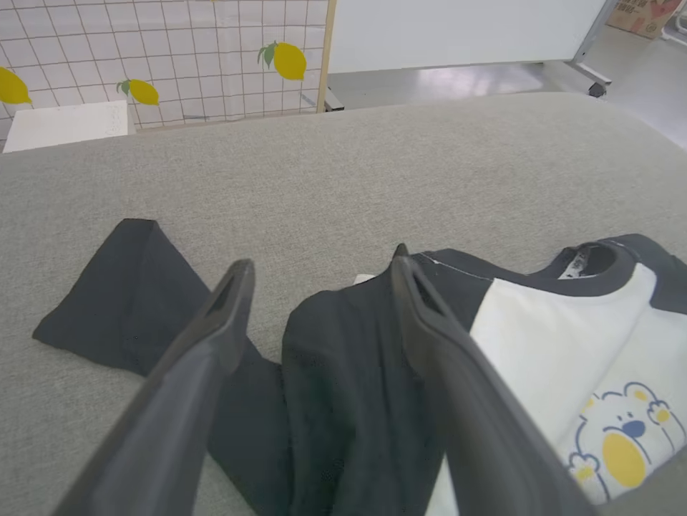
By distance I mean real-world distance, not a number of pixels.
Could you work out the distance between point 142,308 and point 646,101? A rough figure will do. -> In the real scene, point 142,308 and point 646,101 are separated by 185 cm, point to point.
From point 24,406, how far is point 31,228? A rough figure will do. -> The real-world distance between point 24,406 and point 31,228 is approximately 13 cm.
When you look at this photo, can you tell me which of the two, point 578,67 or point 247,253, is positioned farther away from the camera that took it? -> Looking at point 578,67 and point 247,253, the one further back is point 578,67.
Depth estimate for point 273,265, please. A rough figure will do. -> The distance between the lens and point 273,265 is 25 cm.
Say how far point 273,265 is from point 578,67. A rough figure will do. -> A straight line from point 273,265 to point 578,67 would be 157 cm long.
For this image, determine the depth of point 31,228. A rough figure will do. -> The camera depth at point 31,228 is 23 cm.
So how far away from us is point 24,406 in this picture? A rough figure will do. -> From the lens, point 24,406 is about 17 cm away.
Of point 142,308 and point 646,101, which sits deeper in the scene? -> Looking at point 142,308 and point 646,101, the one further back is point 646,101.
